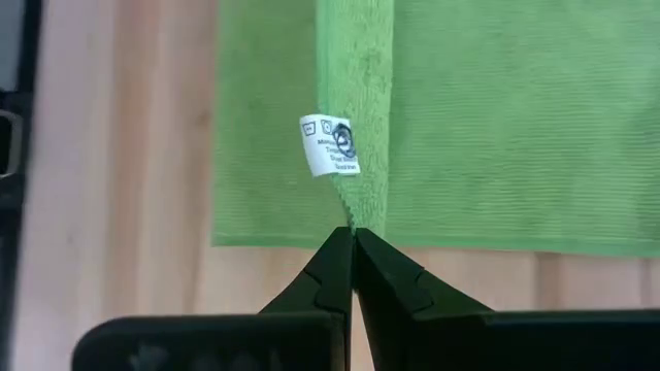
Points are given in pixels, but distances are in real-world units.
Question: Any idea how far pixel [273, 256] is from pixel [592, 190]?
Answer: 16.5 cm or so.

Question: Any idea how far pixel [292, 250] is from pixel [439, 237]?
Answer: 8.0 cm or so.

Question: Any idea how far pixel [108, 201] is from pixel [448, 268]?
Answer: 21.2 cm or so.

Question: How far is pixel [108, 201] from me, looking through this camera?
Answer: The camera is 21.8 cm from pixel [108, 201].

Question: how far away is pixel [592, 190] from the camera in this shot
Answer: Approximately 15.9 cm.

